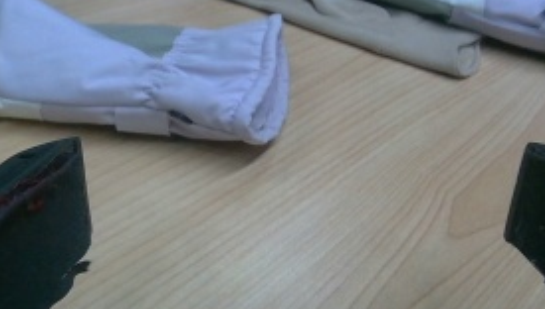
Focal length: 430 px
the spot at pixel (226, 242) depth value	168mm
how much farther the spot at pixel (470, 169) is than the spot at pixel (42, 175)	140mm
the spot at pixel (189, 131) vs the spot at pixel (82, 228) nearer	the spot at pixel (82, 228)
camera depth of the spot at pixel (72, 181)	75mm
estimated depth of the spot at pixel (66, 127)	225mm
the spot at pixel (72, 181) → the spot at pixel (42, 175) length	7mm
